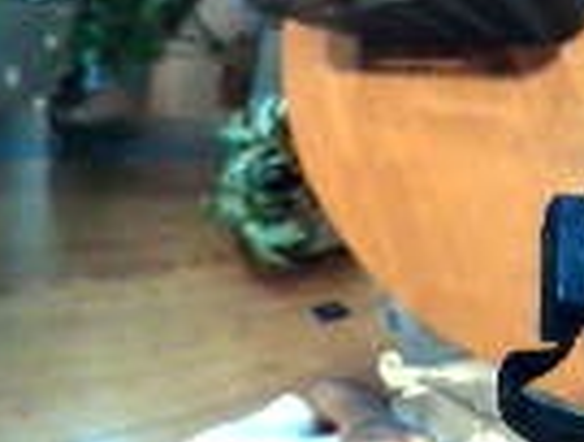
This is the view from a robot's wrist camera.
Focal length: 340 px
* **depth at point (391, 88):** 34.3 cm
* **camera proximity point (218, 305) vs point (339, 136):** point (339, 136)
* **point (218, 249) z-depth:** 131.7 cm
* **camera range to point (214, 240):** 137.6 cm
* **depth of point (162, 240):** 130.9 cm
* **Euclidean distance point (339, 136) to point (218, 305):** 73.0 cm
